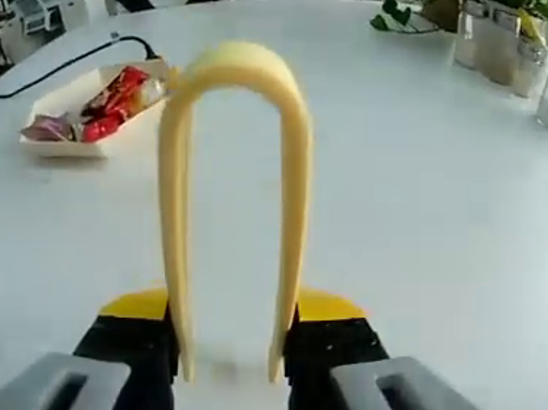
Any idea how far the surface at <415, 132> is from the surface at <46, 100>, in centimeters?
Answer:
45.8 cm.
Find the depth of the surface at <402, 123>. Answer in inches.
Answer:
11.8 in.
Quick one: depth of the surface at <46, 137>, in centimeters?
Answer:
25.0 cm.
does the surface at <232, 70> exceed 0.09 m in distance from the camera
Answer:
No.
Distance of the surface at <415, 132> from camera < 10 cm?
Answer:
No.
